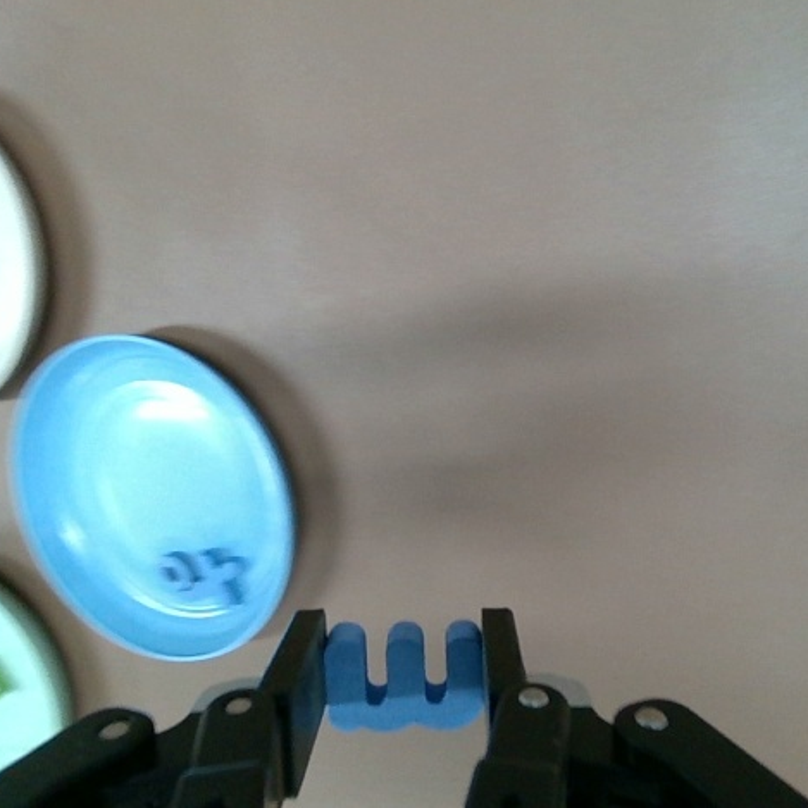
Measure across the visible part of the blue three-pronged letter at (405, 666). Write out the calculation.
Physical size ≈ 2.2 cm
Opposite edges: (404, 622), (407, 727)
Size in the image = √((407 − 404)² + (727 − 622)²) = 105 px
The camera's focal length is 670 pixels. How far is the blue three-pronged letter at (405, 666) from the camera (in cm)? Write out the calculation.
Distance = focal length × physical size / size in the image = 670 × 2.2 / 105 = 14.0 cm
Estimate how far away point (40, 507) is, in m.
0.41
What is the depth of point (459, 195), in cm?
30.8
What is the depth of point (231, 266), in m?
0.35
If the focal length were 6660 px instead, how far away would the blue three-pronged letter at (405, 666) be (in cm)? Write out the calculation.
Distance = focal length × physical size / size in the image = 6660 × 2.2 / 105 = 139.5 cm
